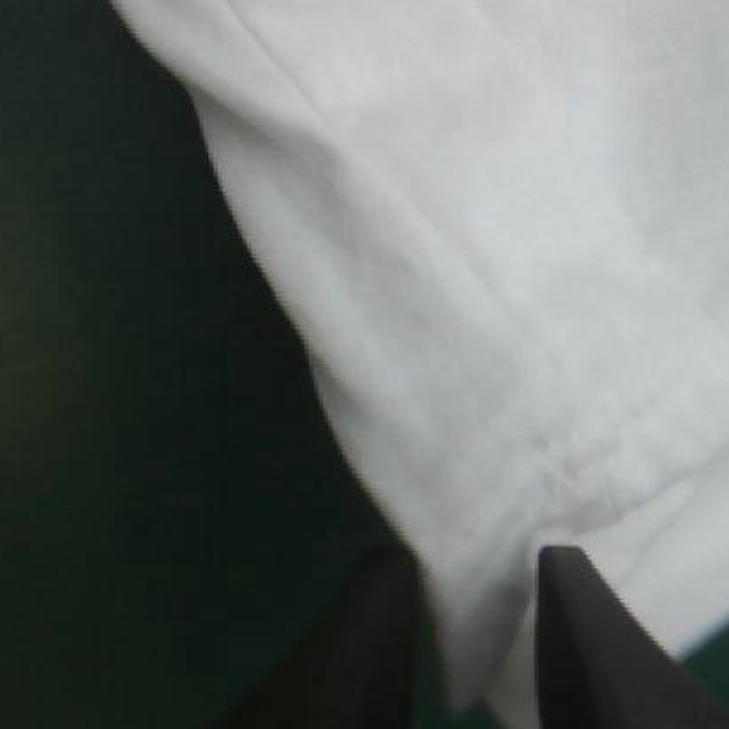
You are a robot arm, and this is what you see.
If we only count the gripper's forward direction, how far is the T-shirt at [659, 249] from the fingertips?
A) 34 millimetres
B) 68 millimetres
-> B
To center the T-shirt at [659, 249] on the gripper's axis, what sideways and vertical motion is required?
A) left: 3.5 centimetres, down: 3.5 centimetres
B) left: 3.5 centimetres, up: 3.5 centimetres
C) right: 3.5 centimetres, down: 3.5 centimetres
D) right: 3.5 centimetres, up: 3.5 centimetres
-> D
